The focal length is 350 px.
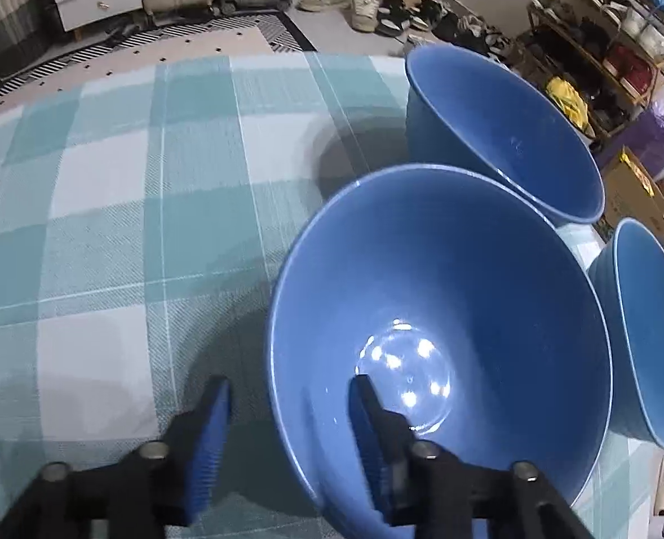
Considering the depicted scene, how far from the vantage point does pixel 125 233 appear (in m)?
0.19

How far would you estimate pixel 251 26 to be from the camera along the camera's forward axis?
110.3 cm

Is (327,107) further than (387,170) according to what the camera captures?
Yes

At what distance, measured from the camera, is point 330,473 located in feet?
0.34

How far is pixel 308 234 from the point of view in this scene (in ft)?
0.38

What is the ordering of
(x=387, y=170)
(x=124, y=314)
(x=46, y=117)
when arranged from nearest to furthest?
(x=387, y=170) → (x=124, y=314) → (x=46, y=117)

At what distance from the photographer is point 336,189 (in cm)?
24.0

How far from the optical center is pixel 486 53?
1.32 m

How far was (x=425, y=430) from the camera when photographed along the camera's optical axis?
170mm

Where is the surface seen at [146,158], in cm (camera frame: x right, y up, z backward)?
(-13.3, 8.4, -21.8)

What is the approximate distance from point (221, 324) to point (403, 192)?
118 mm

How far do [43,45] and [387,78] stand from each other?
5.214ft

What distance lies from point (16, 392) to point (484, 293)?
0.28 meters

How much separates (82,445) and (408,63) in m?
0.29

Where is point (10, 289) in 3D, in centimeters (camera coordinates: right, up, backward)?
(-21.1, -0.9, -15.4)

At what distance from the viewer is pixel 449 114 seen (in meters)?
0.25

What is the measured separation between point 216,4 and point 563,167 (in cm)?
149.5

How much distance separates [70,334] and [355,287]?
6.46 inches

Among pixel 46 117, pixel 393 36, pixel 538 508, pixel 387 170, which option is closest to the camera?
pixel 538 508

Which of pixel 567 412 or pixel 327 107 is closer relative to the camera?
pixel 567 412

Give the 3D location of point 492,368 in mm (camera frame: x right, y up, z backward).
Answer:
(96, -56, -183)

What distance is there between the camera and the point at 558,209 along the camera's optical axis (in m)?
0.23
